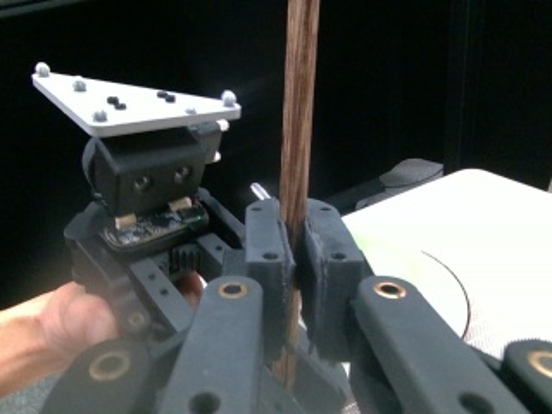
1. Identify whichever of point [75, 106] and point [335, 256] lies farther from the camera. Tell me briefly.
Point [75, 106] is the farther one.
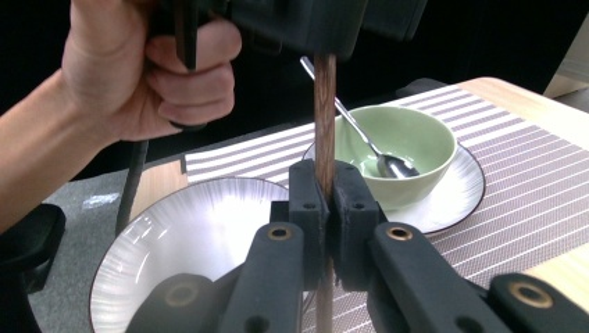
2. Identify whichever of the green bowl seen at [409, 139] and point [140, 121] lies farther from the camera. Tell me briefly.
The green bowl seen at [409, 139] is the farther one.
